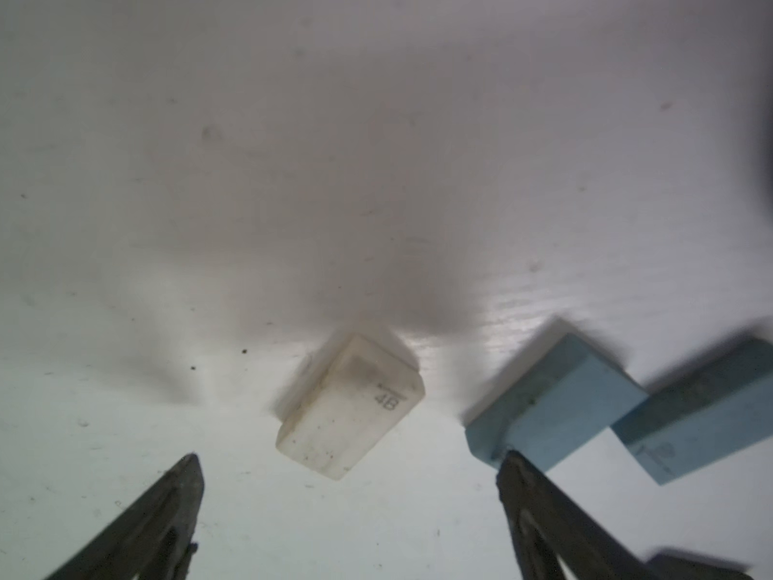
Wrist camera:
### Measure the width of the off-white eraser at 367,391 from the image. Measure in centimetres.
2.6

### What's the distance from my viewpoint to the off-white eraser at 367,391? Measure in centimetres.
9.1

